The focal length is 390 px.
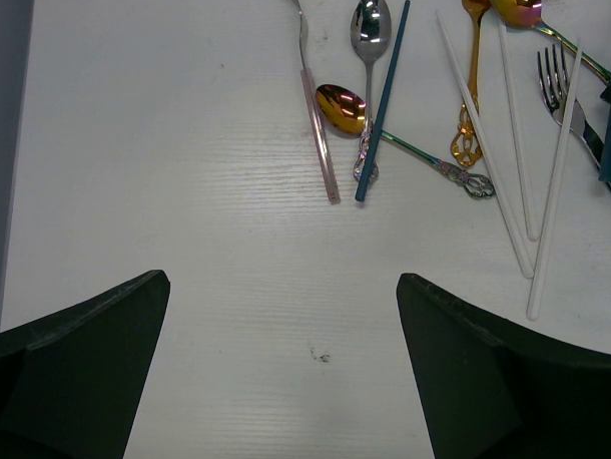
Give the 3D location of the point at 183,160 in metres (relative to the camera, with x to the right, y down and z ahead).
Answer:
(-0.106, -0.060, 0.339)

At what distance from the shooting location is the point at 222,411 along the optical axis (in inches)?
12.00

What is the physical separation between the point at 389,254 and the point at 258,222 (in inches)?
4.28

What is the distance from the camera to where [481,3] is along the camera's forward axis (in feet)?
1.086

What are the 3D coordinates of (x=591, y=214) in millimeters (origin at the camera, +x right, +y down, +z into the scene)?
(222, -11, 305)

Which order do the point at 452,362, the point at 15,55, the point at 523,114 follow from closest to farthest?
the point at 452,362
the point at 523,114
the point at 15,55

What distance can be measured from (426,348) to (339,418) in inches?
8.28

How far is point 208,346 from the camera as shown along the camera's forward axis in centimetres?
31.3

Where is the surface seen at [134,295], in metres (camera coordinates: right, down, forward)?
(-0.053, 0.020, 0.119)

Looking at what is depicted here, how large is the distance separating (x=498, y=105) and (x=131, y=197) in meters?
0.319

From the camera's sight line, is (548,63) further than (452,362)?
Yes

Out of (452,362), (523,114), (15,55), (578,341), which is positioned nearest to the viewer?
(452,362)

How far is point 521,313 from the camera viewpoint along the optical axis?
29.9cm

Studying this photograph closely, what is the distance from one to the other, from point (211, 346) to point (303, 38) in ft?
0.903

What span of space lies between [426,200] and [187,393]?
0.247 metres

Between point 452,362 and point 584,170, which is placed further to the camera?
point 584,170

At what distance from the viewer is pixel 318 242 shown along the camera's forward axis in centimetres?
31.9

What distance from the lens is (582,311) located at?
295mm

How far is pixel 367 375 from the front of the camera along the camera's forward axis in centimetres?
30.1

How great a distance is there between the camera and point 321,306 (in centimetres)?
31.1

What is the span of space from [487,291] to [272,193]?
18.6 centimetres

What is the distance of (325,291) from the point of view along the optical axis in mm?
313

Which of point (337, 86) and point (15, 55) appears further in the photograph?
point (15, 55)
